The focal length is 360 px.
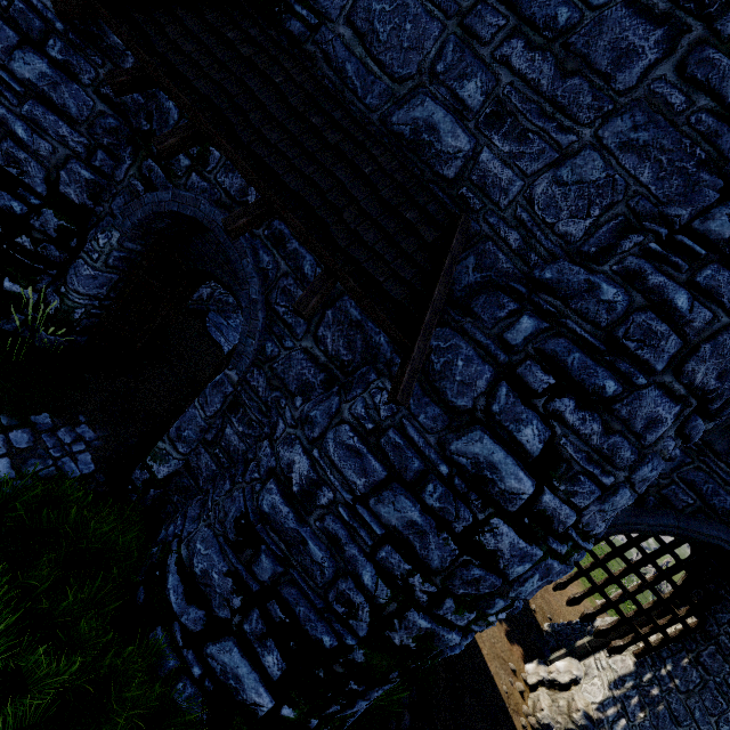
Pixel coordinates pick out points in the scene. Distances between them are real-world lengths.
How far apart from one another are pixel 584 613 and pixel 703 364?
383 inches

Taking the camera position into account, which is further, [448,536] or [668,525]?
[668,525]

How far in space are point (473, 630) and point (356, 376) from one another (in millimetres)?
3264

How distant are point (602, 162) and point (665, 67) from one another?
930mm

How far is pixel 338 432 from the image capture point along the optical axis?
4180 mm

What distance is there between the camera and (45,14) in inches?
194

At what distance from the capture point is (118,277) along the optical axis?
251 inches

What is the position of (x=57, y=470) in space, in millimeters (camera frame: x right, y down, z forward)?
(-4576, 1571, 5434)

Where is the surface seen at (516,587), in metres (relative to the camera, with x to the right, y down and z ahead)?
(1.62, 2.39, 3.91)

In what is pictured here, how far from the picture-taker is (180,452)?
5617 mm

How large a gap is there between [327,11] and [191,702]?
8.72m

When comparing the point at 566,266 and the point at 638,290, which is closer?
the point at 638,290

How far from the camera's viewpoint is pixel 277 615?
14.8ft

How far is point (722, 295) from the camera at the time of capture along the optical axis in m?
3.35

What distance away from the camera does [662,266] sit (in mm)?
3502

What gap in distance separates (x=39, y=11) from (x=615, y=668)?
1774 cm

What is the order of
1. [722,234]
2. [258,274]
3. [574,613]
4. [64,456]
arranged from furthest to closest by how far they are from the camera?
[574,613] → [64,456] → [258,274] → [722,234]

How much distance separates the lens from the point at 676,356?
346 cm

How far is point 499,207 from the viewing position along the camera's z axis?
4.05 m

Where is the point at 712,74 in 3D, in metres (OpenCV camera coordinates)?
(3.22, -2.69, 3.38)

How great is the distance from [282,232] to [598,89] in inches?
150

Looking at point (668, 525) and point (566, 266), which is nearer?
point (566, 266)

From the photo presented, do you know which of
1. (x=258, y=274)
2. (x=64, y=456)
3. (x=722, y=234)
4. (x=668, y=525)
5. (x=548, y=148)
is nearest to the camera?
(x=722, y=234)
